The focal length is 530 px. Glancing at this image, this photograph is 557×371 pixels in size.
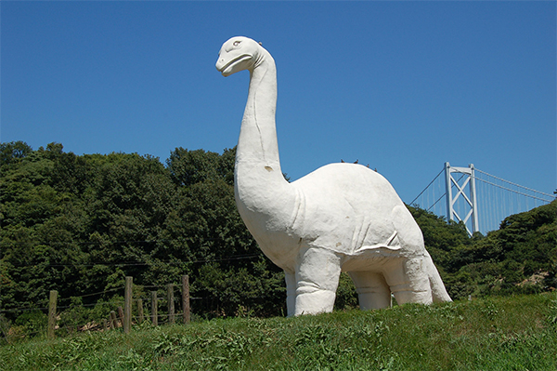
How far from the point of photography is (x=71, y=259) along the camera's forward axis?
2636 cm

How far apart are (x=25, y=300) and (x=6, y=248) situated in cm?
347

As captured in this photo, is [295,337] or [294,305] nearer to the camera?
[295,337]

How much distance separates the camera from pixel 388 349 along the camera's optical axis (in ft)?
20.9

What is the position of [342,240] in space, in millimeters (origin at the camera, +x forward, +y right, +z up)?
(8070, 964, -831)

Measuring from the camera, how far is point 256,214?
7.76 m

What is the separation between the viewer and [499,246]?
1266 inches

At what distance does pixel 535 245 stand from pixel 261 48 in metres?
26.3

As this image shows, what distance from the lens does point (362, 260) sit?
27.9 feet

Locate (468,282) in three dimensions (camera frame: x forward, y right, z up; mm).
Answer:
(28406, 10133, -5153)

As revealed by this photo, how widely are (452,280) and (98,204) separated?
757 inches

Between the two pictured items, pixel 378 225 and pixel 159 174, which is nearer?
pixel 378 225

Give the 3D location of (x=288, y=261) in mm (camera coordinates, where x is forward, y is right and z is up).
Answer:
(8211, 150, -1174)

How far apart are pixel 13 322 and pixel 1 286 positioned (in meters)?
1.76

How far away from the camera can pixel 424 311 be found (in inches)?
296

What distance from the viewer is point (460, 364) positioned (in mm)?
6055

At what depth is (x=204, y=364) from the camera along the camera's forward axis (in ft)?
20.2

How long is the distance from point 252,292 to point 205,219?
408 centimetres

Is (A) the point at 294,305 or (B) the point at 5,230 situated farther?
(B) the point at 5,230

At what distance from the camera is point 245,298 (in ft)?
76.9

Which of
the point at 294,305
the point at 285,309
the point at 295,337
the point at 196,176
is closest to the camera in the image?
the point at 295,337

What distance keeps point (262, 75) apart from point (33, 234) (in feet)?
80.8

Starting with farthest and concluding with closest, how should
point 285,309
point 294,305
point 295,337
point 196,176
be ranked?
point 196,176 → point 285,309 → point 294,305 → point 295,337
